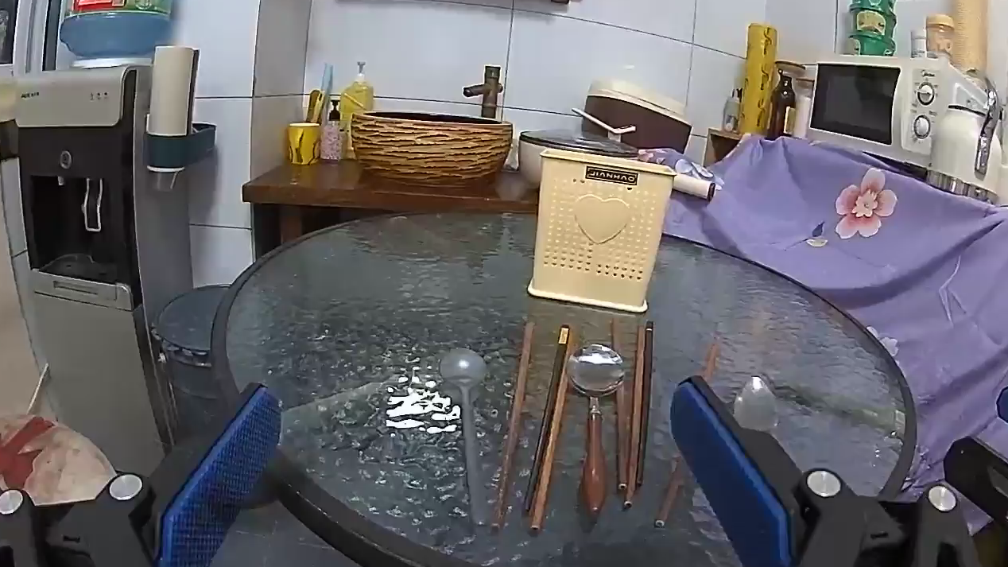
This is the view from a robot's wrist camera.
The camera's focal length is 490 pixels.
I need the width of the cream perforated utensil holder at x=598, y=226.
Answer: About 5.1 in
Ignore everything else; how wide is the woven basin at x=409, y=146?
Answer: About 5.7 in
What's the real length of the woven basin at x=409, y=146, longest dimension?
Answer: About 13.8 in
Of the purple flowered cloth at x=868, y=229 and the small shiny spoon at x=462, y=366, which sits deeper in the scene?
Answer: The purple flowered cloth
